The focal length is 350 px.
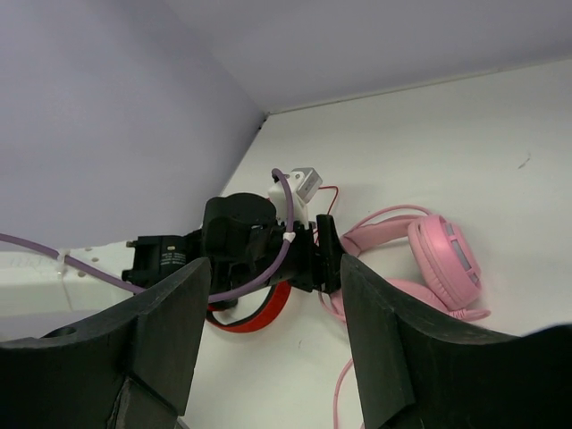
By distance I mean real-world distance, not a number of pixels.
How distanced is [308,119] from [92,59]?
18.83 inches

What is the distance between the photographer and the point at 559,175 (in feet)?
1.348

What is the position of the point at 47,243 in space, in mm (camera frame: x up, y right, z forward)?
(-54, -490, 713)

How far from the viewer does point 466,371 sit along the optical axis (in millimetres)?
48

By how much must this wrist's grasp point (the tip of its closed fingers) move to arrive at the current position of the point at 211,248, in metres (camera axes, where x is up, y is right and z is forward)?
(-0.013, -0.071, 0.205)

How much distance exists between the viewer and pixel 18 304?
33.2 cm

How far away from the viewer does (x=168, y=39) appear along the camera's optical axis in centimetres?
82.6

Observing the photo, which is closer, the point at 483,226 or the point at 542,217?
the point at 542,217

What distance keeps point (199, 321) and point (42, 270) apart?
287 millimetres

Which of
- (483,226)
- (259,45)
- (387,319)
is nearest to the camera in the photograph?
(387,319)

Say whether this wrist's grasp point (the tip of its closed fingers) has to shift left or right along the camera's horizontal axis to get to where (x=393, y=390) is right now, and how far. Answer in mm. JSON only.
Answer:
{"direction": "right", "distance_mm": 28}

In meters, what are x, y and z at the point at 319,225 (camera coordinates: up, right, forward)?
(-0.010, 0.038, 0.430)

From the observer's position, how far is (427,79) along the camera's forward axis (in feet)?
2.146

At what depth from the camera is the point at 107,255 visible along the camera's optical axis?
1.190ft

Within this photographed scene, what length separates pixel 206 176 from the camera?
0.928 metres

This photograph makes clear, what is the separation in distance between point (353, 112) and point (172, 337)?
0.705m

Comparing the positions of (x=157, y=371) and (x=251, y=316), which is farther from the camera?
(x=251, y=316)

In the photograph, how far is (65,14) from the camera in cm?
69.2

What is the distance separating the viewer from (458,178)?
493 millimetres

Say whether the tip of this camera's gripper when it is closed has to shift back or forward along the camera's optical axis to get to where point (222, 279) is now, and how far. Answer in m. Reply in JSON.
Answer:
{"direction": "forward", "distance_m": 0.228}

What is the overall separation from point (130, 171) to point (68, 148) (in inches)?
5.13

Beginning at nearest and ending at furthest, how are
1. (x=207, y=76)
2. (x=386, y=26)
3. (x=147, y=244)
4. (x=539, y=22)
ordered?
(x=147, y=244), (x=539, y=22), (x=386, y=26), (x=207, y=76)

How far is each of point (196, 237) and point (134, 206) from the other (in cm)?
47.7

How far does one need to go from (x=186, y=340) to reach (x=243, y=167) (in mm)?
801

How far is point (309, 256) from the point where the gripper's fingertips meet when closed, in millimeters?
279

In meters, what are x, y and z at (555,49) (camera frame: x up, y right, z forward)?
(0.244, 0.389, 0.508)

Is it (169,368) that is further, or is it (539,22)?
(539,22)
